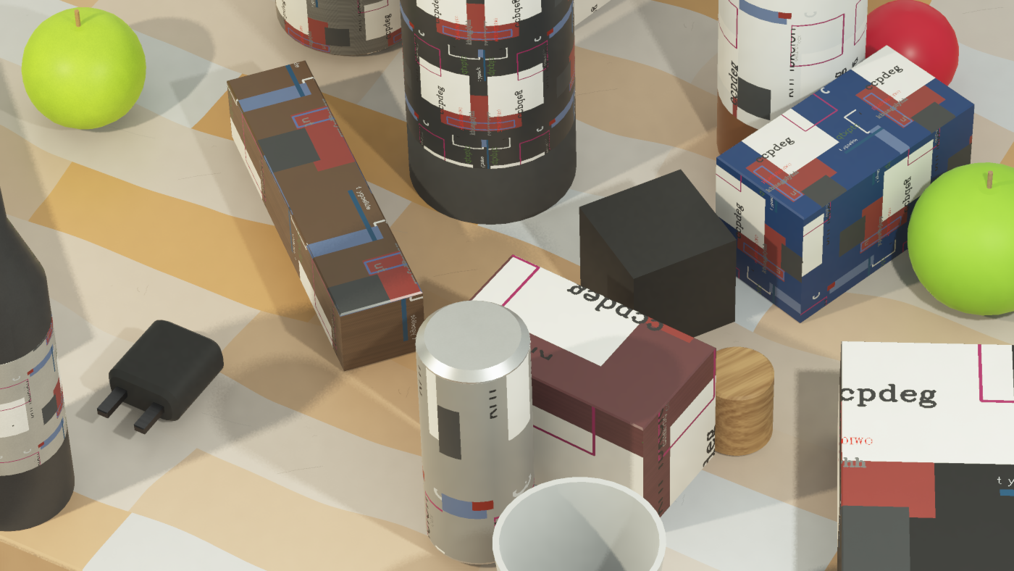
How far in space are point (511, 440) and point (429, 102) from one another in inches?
9.71

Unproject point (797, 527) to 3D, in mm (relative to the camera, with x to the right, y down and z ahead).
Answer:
(140, 117, 2077)

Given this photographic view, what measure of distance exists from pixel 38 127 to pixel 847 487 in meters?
0.53

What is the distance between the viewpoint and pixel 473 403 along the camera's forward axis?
1.98 metres

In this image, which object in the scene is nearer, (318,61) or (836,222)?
(836,222)

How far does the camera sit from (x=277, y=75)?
7.393ft

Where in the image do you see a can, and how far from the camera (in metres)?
(473, 423), 1.990 metres

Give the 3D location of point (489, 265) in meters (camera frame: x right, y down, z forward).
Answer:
(-0.009, -0.010, 2.208)

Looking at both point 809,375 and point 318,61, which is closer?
point 809,375

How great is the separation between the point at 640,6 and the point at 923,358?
0.36 metres

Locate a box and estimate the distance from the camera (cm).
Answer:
(326, 215), 217.8 cm

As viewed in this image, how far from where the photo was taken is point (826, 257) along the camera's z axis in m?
2.16

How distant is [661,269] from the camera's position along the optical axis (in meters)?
2.12

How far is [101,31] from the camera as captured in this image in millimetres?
2255

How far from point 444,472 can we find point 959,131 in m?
0.35

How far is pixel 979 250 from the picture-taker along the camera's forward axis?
212.5 cm

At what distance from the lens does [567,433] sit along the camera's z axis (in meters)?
2.06

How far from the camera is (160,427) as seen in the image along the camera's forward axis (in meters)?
2.13

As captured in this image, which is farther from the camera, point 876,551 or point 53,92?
point 53,92
